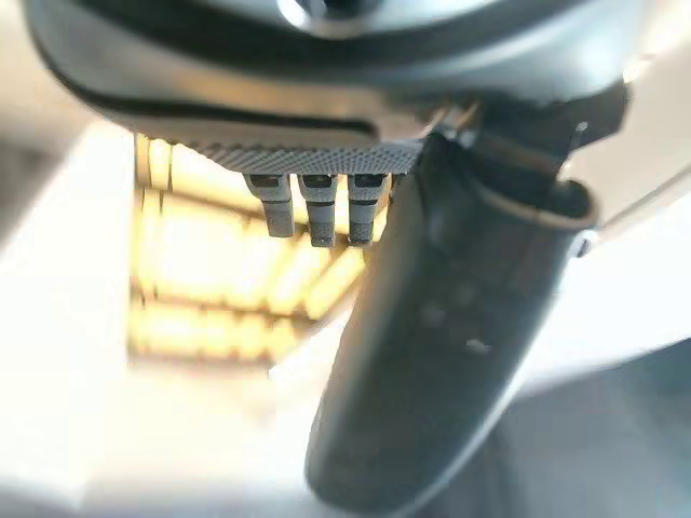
* **the surface at (540, 17) camera distance:** 37 millimeters
* **the surface at (427, 398) distance from viewpoint:** 70 millimeters
* **which nearer the surface at (351, 478) or the surface at (450, 205):** the surface at (450, 205)
